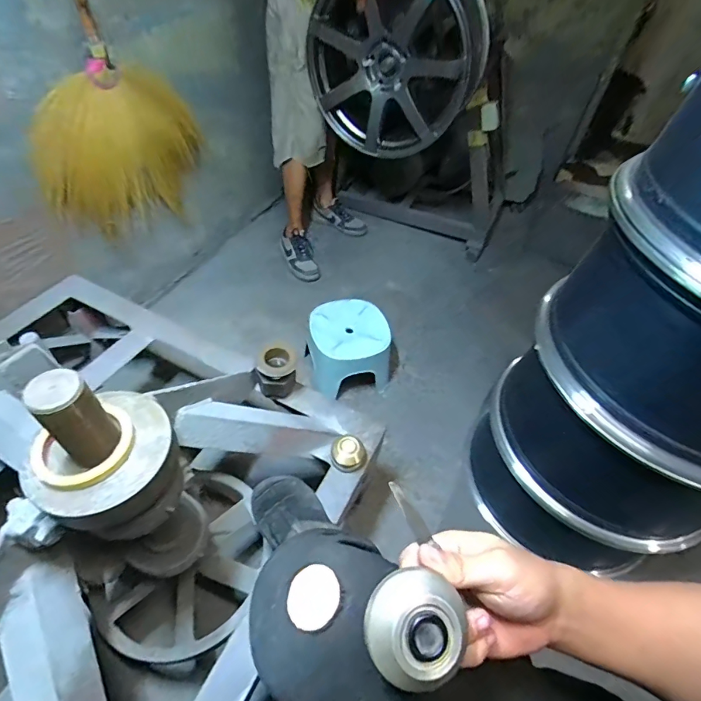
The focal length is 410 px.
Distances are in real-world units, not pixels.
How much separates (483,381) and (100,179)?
114.4cm

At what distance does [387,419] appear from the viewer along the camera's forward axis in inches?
46.73

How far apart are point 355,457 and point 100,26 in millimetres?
1041

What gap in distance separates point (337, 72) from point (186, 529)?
4.001 ft

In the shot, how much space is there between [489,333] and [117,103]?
1280mm

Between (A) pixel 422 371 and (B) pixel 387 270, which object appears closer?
(A) pixel 422 371

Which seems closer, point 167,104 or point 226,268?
point 167,104

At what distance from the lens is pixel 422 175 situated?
1732 mm

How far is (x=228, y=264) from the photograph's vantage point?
56.09 inches

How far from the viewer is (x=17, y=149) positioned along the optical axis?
850 mm

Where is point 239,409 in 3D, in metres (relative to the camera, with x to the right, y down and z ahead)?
(-0.200, 0.105, 0.740)

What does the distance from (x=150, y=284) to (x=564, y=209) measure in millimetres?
1622

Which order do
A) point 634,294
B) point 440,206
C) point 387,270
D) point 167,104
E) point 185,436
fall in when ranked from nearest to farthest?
point 634,294, point 185,436, point 167,104, point 387,270, point 440,206

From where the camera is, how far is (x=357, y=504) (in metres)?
1.022

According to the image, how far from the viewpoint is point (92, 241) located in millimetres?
1054

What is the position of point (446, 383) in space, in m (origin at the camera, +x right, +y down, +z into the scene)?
(0.289, 0.099, 1.239)

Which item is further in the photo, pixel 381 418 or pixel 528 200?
pixel 528 200

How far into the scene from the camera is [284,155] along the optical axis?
4.299 ft

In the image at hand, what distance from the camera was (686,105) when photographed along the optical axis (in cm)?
50.2

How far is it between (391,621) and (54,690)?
505 mm

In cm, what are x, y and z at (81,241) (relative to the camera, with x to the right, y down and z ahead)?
(-67.1, -27.2, 103.1)

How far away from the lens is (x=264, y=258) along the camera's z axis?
4.774 ft

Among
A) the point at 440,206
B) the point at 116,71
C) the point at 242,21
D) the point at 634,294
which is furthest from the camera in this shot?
the point at 440,206
